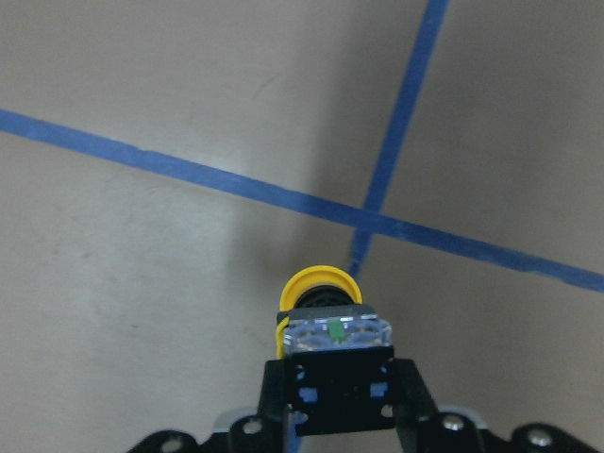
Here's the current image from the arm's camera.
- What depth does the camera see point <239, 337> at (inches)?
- That's 9.3 inches.
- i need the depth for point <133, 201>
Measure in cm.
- I'd estimate 21.7 centimeters.
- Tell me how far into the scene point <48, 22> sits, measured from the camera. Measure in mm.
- 198 millimeters.
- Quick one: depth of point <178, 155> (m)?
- Around 0.214 meters.
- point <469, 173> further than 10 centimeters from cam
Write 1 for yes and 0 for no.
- 1
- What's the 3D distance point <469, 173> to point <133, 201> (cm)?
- 17.2 centimeters
